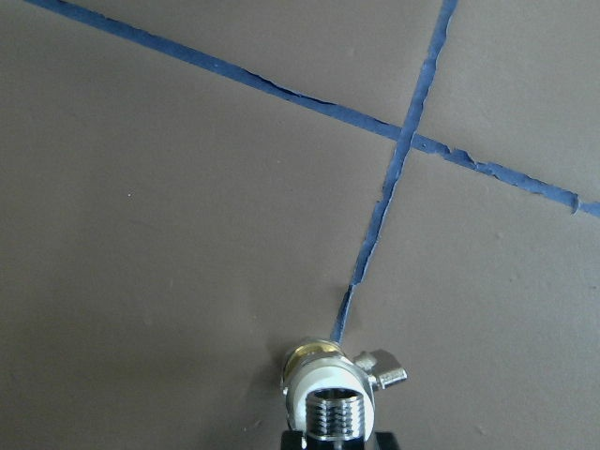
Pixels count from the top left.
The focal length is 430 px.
Which of the chrome threaded pipe at (330,414) or point (341,51) is the shorter distance from the camera? chrome threaded pipe at (330,414)
Judging from the image, how far is the chrome threaded pipe at (330,414) from point (341,51), in centimetres? 23.0
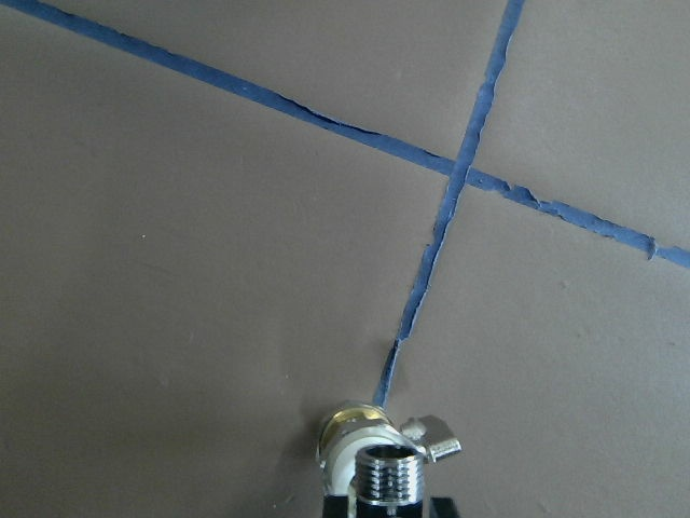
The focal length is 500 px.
Which of the chrome pipe at (388,475) or point (306,166) is the shorter distance from the camera? chrome pipe at (388,475)
Judging from the image, how far is the chrome pipe at (388,475) from point (321,53), in centimetres? 24.0
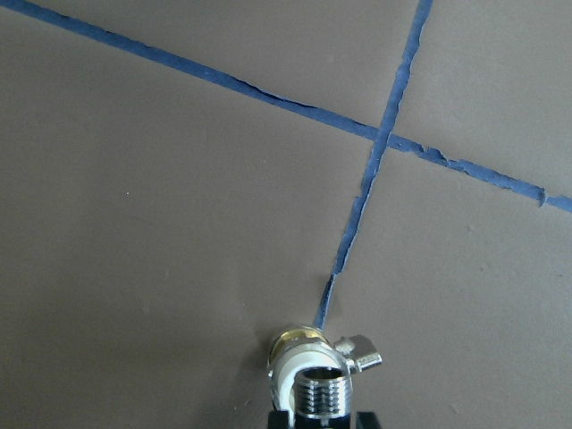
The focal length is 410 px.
Which of point (502,328) or the pipe at (320,391) is the shorter distance from the camera? pipe at (320,391)
Judging from the image, how far is the pipe at (320,391) from point (502,328), in centimetres? 19.6
